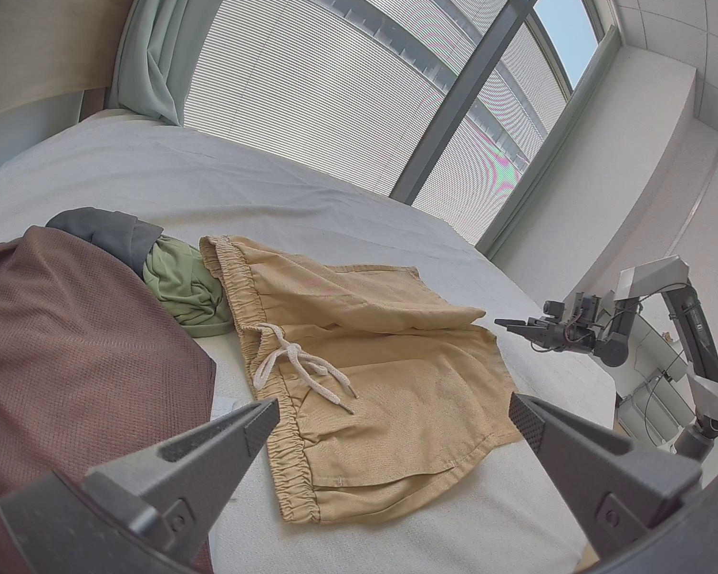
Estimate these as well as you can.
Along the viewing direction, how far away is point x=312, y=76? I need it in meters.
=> 0.896 meters
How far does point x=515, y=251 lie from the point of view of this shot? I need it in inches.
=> 73.5 inches
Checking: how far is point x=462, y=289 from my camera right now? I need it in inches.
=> 27.4 inches
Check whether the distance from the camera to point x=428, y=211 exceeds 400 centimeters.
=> no
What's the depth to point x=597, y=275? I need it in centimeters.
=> 160.4 centimeters
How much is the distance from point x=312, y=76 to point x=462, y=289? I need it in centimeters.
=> 110.9 centimeters
